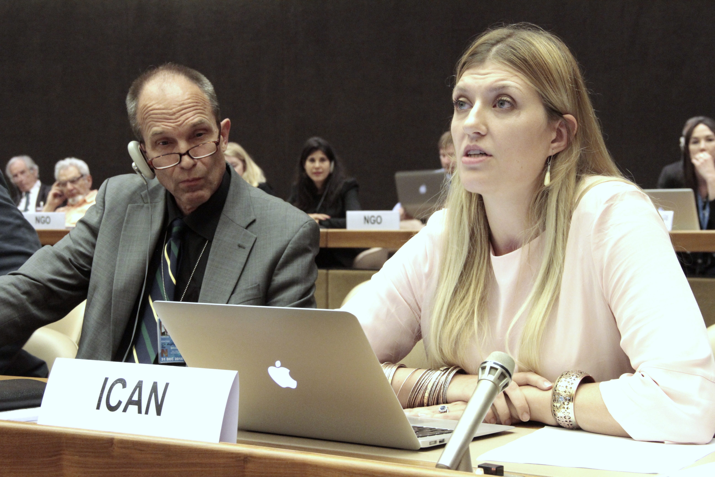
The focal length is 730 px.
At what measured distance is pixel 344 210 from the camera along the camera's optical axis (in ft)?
20.3

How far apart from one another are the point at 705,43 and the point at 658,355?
6.45 metres

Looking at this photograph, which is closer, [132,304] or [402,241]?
[132,304]

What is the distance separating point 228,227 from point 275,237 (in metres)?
0.12

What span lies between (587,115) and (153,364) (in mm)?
940

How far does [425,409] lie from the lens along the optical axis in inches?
48.6

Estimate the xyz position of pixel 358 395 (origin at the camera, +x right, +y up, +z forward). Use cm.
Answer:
(0, -20, 93)

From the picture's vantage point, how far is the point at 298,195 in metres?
6.39

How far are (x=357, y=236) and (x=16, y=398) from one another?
270 centimetres

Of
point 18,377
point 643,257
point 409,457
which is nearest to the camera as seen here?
point 409,457

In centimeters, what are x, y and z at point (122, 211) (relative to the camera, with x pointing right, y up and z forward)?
(-59, 7, 182)

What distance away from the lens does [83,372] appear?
3.22ft

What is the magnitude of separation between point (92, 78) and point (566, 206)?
834cm

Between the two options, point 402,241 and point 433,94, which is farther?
point 433,94

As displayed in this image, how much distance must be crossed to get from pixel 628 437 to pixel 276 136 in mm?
7362

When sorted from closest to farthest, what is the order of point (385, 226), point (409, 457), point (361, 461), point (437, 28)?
point (361, 461) → point (409, 457) → point (385, 226) → point (437, 28)

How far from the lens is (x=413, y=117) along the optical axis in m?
7.77

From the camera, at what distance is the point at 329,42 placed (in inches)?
312

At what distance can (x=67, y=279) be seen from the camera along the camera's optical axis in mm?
1773

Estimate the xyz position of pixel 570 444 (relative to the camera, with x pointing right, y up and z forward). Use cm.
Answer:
(29, -28, 100)

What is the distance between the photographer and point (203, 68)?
27.6 feet

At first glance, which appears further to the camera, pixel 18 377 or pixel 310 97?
pixel 310 97

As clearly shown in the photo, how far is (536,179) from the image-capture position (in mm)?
1429
